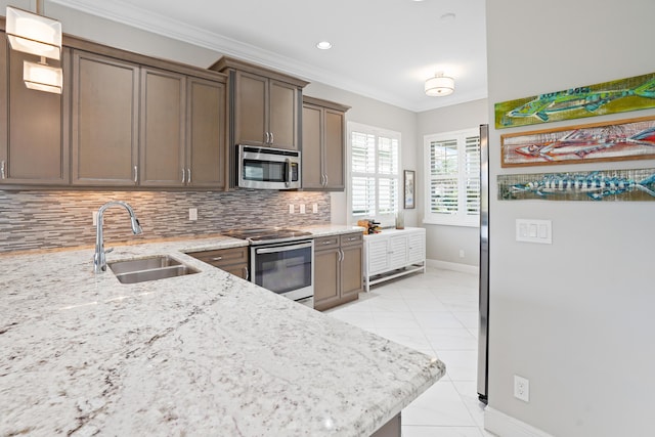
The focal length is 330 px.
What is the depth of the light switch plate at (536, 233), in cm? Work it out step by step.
Endpoints: (515, 231), (552, 232)
Actual span ≈ 19.5 cm
Apparent span = √((552 − 515)² + (232 − 231)²) = 37 px
Distance = focal length × actual span ÷ apparent span = 330 × 19.5 ÷ 37 = 173.9 cm
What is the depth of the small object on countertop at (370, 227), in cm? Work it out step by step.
Endpoints: (356, 224), (380, 224)
Actual span ≈ 34.3 cm
Apparent span = 380 − 356 = 24 px
Distance = focal length × actual span ÷ apparent span = 330 × 34.3 ÷ 24 = 471.6 cm
